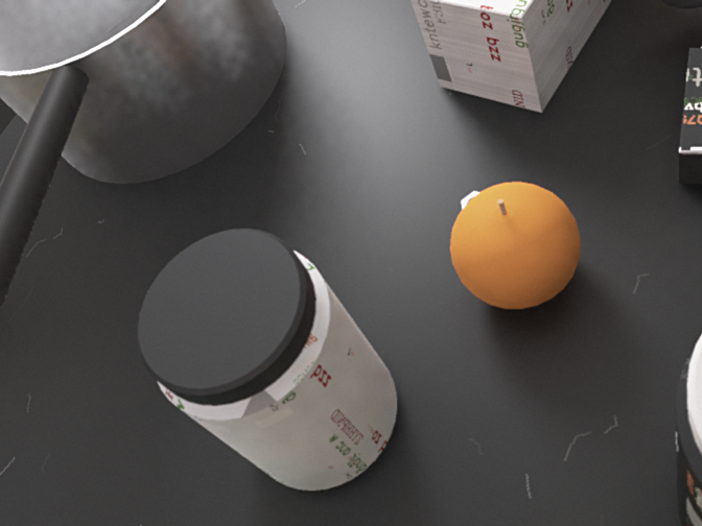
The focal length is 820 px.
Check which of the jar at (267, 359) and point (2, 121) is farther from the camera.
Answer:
point (2, 121)
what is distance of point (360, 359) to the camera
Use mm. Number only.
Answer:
370
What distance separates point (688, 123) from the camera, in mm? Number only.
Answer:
420
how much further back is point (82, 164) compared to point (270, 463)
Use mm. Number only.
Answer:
196
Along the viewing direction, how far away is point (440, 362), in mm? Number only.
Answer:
428
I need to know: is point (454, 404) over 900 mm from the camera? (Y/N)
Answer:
N.
